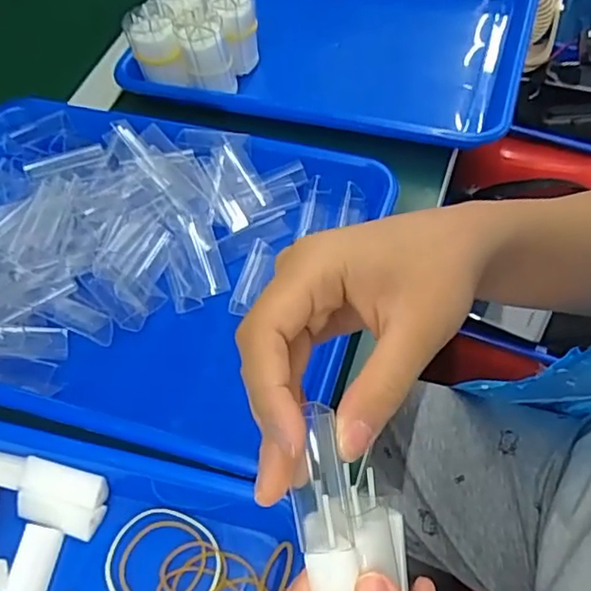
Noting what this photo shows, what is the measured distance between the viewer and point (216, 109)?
546 mm

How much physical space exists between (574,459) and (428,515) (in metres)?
0.145

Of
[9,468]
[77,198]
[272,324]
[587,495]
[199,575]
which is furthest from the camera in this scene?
[77,198]

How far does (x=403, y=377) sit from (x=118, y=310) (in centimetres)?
25.2

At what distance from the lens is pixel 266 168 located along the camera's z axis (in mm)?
470

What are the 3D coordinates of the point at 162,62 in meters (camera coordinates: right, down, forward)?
(-0.106, -0.187, 0.528)

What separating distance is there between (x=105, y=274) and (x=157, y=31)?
213 millimetres

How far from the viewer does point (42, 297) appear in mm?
416

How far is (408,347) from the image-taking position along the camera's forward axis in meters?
0.224

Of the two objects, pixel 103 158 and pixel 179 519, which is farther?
pixel 103 158

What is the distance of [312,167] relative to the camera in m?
0.470

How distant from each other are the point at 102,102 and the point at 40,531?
0.401 m

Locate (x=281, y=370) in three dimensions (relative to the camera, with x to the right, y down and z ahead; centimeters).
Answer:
(-0.4, 2.6, 20.7)

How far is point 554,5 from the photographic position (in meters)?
0.985

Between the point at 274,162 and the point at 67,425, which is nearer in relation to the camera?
the point at 67,425

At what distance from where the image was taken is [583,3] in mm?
1130

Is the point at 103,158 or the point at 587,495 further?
the point at 103,158

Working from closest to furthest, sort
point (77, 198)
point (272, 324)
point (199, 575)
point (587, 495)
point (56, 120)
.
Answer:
1. point (272, 324)
2. point (199, 575)
3. point (587, 495)
4. point (77, 198)
5. point (56, 120)

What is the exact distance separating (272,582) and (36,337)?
0.217m

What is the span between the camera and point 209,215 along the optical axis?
45.5 centimetres

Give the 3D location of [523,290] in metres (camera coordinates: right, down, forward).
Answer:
(0.115, -0.002, 0.301)

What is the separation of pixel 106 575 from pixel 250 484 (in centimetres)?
9.0

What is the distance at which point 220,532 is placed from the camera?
0.337m
